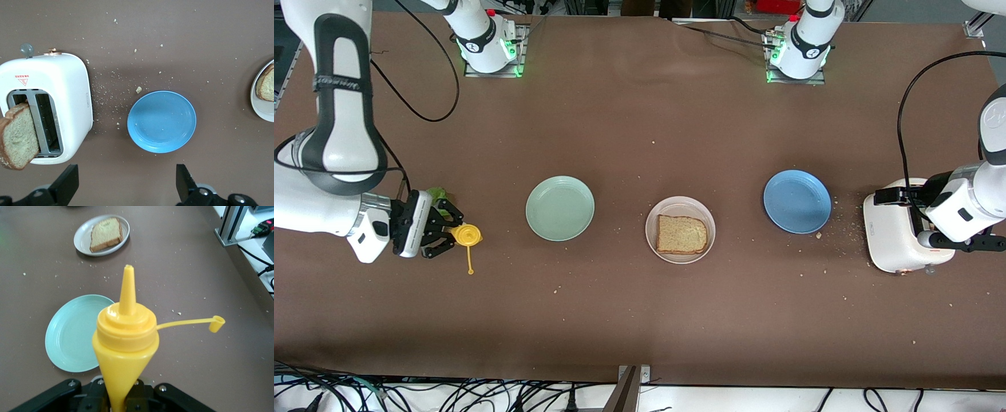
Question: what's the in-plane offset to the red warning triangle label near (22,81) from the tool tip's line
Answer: 0.195 metres to the left, 0.092 metres up.

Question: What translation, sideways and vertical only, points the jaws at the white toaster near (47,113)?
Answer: 0.175 metres to the left, 0.029 metres up.

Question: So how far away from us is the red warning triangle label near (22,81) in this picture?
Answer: 0.290 metres.

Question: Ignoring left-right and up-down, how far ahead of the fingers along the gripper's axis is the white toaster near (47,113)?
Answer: 0.173 metres.

